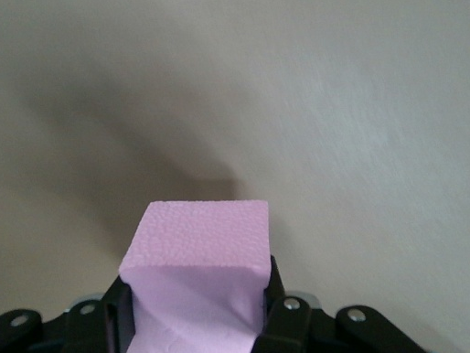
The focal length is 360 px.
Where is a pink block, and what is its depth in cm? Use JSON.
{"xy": [196, 268], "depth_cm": 12.6}
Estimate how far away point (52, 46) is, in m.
0.208
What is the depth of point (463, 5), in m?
0.198
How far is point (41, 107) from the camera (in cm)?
21.4
